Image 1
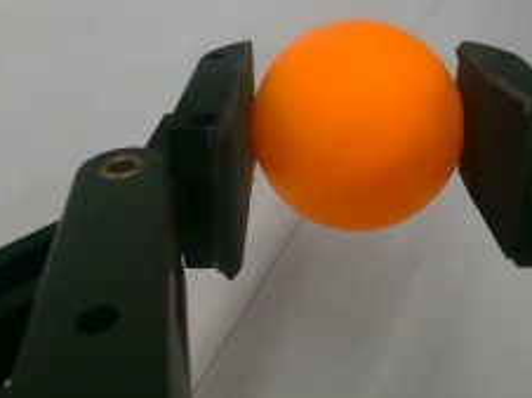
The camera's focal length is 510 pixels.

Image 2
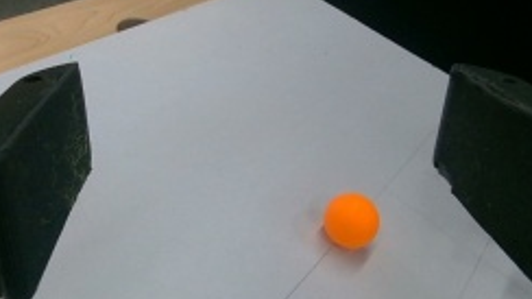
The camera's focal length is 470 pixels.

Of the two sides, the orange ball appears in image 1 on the right.
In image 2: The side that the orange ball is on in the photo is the right.
